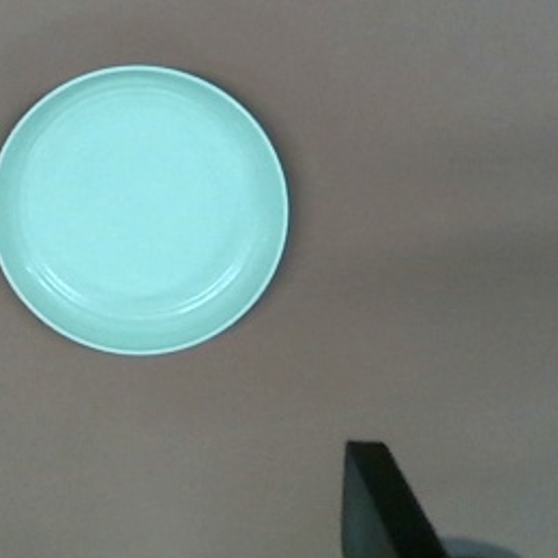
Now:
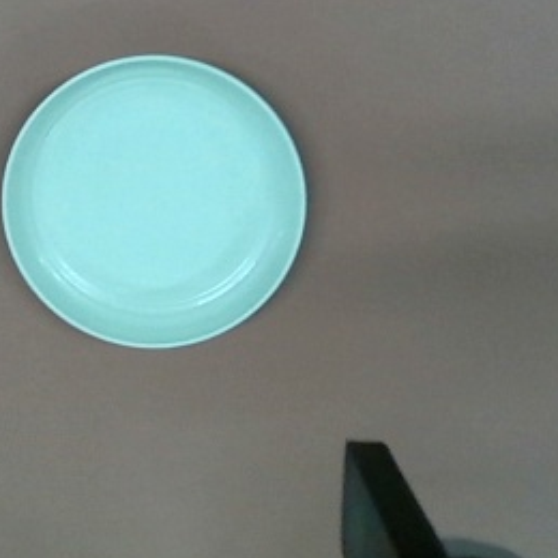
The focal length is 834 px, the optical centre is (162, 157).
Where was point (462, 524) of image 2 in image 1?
[461, 524]
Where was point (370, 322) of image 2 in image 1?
[357, 326]
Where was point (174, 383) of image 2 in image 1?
[165, 389]
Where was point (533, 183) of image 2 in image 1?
[514, 183]
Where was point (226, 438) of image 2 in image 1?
[217, 444]
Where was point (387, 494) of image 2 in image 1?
on the gripper
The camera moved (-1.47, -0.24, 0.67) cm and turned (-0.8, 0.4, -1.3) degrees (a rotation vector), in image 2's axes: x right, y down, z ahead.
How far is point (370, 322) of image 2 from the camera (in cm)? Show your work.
Same point in image 1: (357, 326)
Lens distortion: small
Corrected for the turn = (357, 326) rotated by (0.8, -0.4, 1.3) degrees = (347, 318)
Parallax in x = 347 - 370 = -23 px
Pixels from centre = 347 - 162 = 185 px
Depth = (focal length * move right - pixels from centre * move ahead) / parallax = (834 * (-1.47) - 185 * 0.67) / (-23) = (-1225.98 - 123.95) / (-23) = -1349.93 / (-23) = 58.7 cm
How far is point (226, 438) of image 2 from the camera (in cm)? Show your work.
Same point in image 1: (217, 444)
Lens distortion: small
Corrected for the turn = (217, 444) rotated by (0.8, -0.4, 1.3) degrees = (205, 432)
Parallax in x = 205 - 226 = -21 px
Pixels from centre = 205 - 162 = 43 px
Depth = (focal length * move right - pixels from centre * move ahead) / parallax = (834 * (-1.47) - 43 * 0.67) / (-21) = (-1225.98 - 28.81) / (-21) = -1254.79 / (-21) = 59.8 cm
